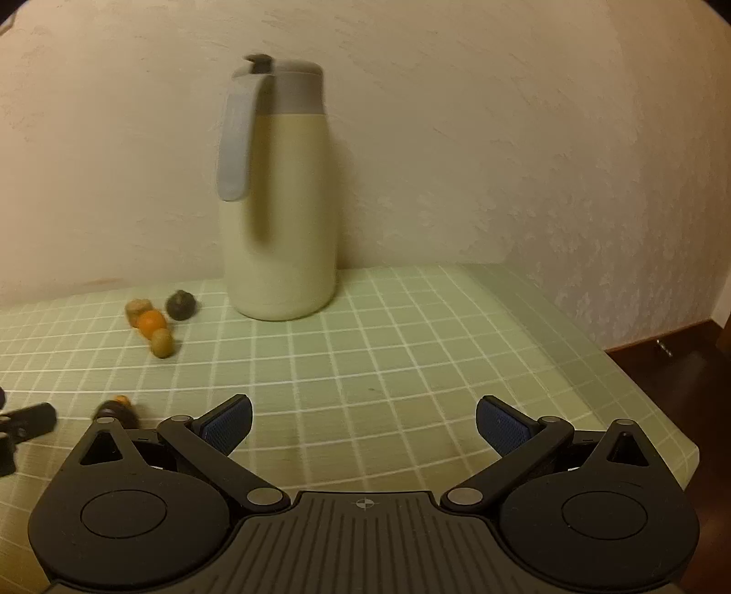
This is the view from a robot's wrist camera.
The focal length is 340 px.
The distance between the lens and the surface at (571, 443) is 8 cm.
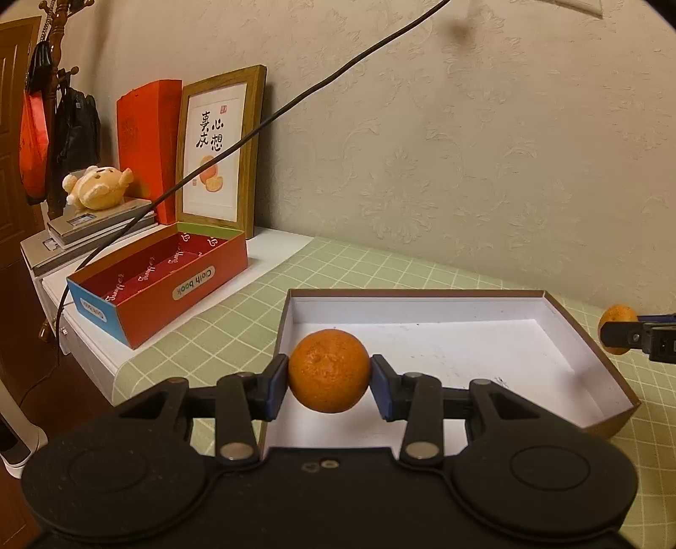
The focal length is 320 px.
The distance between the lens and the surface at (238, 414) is 8 cm.
